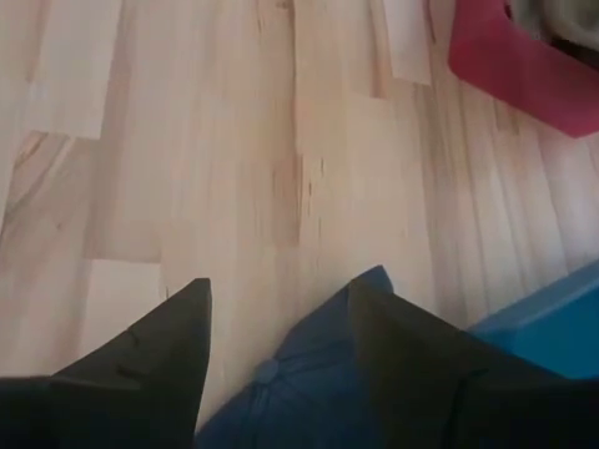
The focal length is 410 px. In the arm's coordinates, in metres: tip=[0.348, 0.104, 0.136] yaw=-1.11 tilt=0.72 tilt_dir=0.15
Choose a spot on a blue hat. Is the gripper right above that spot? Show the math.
Blue hat: pixel (287, 387)
Spot straight below the gripper: (201, 332)
Gap right in the picture ≈ 0.048 m
Gap up in the picture ≈ -0.031 m
Picture right, in the arm's axes = (cos(yaw), sin(yaw)) = (cos(-1.11), sin(-1.11)) = (0.445, -0.896)
Picture up, in the arm's axes = (-sin(yaw), cos(yaw)) = (0.896, 0.445)
Move = gap right × picture right + gap up × picture up = 0.048 × (0.445, -0.896) + (-0.031) × (0.896, 0.445) = (-0.006, -0.057) m
Goal = tip + move = (0.348, 0.104) + (-0.006, -0.057) = (0.342, 0.047) m
Distance to move = √((-0.006)² + (-0.057)²) = 0.057 m
Lined up (within 0.02 m)? 0.057 ≥ 0.02, so no
